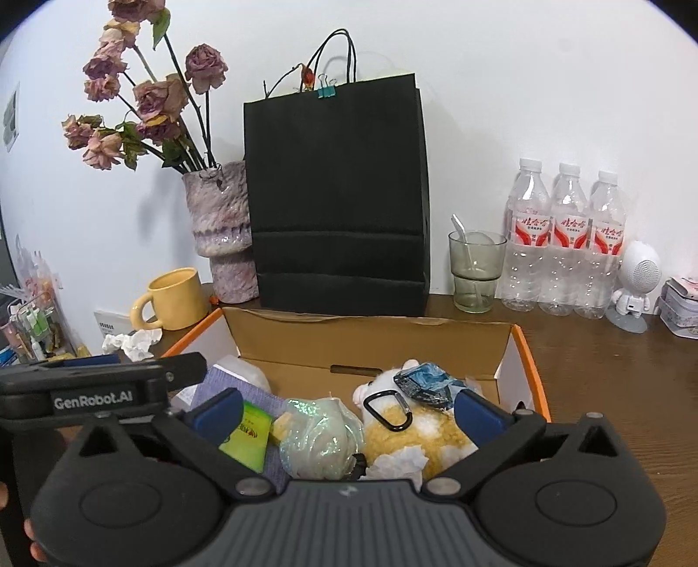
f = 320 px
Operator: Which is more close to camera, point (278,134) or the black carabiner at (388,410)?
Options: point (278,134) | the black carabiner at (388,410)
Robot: the black carabiner at (388,410)
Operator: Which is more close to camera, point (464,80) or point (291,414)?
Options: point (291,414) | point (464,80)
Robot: point (291,414)
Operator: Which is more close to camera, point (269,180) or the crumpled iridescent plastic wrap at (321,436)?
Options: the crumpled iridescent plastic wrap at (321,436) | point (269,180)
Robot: the crumpled iridescent plastic wrap at (321,436)
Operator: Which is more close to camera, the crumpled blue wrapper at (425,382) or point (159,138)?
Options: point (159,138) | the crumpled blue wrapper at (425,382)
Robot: the crumpled blue wrapper at (425,382)
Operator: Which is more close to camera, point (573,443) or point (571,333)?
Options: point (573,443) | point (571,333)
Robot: point (573,443)
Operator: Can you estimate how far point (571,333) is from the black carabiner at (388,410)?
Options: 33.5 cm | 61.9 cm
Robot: 33.5 cm
